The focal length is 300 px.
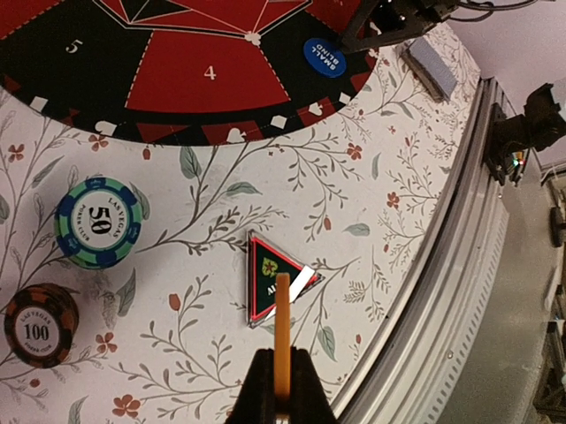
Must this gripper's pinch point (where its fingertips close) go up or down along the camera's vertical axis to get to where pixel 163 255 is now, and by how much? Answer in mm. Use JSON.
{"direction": "up", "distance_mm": 21}

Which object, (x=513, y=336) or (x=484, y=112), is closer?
(x=513, y=336)

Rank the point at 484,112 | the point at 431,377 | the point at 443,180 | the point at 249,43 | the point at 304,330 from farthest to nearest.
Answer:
the point at 484,112 → the point at 443,180 → the point at 431,377 → the point at 249,43 → the point at 304,330

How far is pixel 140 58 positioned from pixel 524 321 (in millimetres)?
692

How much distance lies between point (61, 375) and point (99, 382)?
0.026 metres

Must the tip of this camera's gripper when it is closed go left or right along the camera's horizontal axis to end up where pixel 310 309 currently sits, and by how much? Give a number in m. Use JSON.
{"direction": "right", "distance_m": 0.023}

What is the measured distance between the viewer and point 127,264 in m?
0.171

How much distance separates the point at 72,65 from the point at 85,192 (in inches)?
5.03

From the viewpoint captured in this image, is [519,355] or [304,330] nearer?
[304,330]

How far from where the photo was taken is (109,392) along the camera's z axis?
14.7cm

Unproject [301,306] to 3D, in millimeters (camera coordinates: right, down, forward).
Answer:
(15, 74, 219)

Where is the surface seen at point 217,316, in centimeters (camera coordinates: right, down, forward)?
(-4.2, 7.3, 19.1)

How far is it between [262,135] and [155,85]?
91mm

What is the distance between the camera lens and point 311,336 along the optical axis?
0.717 feet

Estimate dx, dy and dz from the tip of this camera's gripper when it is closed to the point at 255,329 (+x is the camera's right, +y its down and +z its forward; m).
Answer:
(-0.018, 0.034, 0.107)

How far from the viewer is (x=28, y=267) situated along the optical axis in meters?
0.141

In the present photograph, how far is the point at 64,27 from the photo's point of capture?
16.7cm

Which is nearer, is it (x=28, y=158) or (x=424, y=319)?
(x=28, y=158)

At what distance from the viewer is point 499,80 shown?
0.537m

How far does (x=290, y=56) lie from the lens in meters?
0.258

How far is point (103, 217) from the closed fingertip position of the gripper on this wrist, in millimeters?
97

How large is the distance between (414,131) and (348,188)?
0.139 m

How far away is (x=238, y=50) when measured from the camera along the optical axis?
234 millimetres

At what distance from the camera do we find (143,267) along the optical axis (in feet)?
0.577

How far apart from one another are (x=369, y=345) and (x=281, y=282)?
194 mm

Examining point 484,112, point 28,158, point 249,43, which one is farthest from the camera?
point 484,112

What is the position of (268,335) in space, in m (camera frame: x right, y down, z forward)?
(-0.009, 0.092, 0.204)
